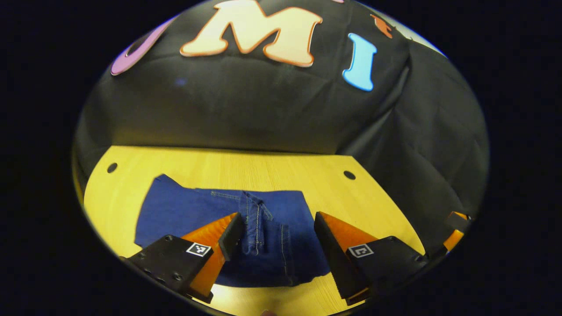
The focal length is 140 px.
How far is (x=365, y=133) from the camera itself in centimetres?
55.3

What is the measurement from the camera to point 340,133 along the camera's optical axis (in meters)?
0.498

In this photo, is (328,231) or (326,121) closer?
(328,231)

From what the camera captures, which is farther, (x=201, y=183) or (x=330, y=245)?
(x=201, y=183)

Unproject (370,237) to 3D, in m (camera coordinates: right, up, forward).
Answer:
(0.071, -0.069, 0.078)

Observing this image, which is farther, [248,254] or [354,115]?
[354,115]

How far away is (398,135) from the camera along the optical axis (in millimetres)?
510

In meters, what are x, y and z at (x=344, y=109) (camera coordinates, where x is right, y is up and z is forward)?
(0.220, 0.200, 0.420)

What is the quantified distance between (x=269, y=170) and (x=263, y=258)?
0.900 ft

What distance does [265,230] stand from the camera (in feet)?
0.727

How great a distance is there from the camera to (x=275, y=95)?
0.333 meters

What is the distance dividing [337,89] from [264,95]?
9.09 inches

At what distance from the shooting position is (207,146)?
1.283ft

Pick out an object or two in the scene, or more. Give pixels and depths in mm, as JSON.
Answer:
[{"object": "dark blue jeans", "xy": [197, 210], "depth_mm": 221}, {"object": "yellow wooden table", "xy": [263, 171], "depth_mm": 395}, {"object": "black cloth wall", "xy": [246, 118], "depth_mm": 358}]

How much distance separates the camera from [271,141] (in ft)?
1.432

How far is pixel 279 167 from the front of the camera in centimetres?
42.7

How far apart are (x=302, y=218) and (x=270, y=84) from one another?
36.0cm

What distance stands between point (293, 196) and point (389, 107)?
63.1 centimetres
